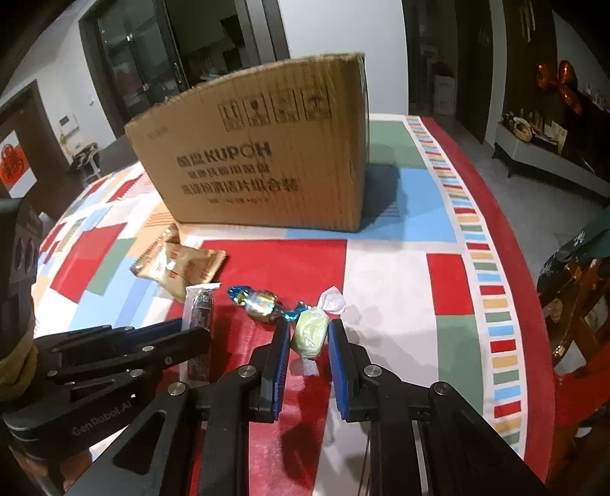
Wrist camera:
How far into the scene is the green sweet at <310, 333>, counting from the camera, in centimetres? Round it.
I'd say 12cm.
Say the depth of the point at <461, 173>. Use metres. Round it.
Looks like 0.26m.
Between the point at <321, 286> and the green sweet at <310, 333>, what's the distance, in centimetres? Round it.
About 7cm.
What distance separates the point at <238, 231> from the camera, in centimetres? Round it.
Approximately 25cm.
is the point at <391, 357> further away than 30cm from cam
No.
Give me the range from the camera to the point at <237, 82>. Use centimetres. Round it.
About 12cm.
